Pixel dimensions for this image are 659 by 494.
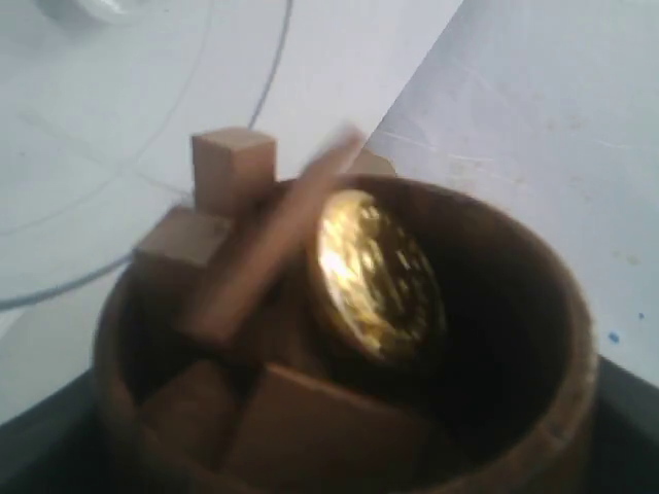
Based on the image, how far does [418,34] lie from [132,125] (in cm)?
41.7

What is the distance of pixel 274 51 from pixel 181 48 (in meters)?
0.092

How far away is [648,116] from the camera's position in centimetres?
60.9

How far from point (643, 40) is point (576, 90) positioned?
109mm

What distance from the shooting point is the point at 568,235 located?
1.872ft

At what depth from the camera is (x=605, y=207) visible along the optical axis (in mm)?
575

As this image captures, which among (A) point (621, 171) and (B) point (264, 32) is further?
(A) point (621, 171)

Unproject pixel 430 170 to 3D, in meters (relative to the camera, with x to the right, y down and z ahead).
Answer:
(0.127, -0.066, 0.627)

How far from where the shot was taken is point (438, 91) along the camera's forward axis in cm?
67.1

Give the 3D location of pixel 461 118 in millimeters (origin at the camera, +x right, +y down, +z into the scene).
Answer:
(170, -134, 649)

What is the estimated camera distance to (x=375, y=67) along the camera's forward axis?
20.85 inches

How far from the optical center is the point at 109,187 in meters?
0.283

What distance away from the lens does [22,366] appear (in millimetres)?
285

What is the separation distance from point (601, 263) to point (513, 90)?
9.62 inches

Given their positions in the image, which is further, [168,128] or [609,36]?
[609,36]

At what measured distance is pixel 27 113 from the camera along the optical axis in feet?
0.731

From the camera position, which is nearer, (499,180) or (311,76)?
(311,76)
